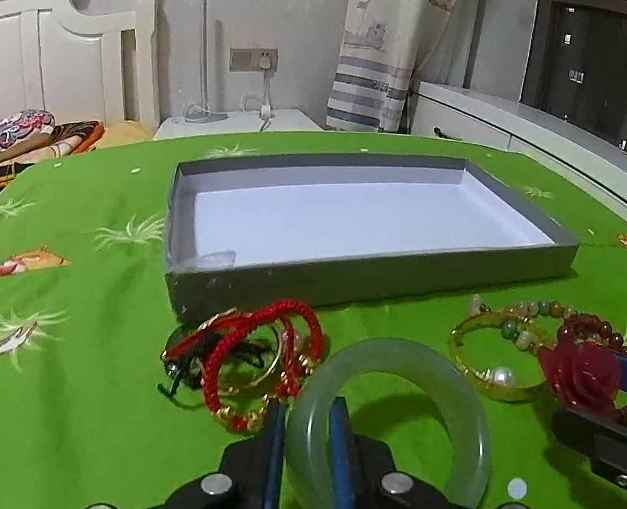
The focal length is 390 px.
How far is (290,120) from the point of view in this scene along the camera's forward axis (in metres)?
1.263

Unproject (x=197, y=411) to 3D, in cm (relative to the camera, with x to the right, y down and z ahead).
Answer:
(-5.0, 6.6, 15.1)

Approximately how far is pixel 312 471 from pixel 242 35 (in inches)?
57.84

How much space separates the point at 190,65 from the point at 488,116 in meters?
1.044

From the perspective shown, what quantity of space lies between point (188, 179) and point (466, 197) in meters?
0.267

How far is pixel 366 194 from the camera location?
1.135 ft

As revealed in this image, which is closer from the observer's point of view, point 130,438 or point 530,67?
point 130,438

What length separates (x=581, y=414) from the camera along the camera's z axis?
0.353 ft

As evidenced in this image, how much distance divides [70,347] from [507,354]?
24.1 centimetres

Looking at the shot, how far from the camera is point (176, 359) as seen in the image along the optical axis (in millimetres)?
161

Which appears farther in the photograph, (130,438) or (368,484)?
(130,438)

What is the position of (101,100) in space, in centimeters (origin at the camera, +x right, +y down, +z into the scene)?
(-76.4, -59.6, 119.1)

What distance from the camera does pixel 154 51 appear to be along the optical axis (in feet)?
3.810

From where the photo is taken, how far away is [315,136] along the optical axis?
51.9 centimetres

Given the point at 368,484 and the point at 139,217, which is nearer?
the point at 368,484

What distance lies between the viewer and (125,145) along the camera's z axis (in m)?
0.477

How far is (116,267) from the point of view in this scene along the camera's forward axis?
0.234 m
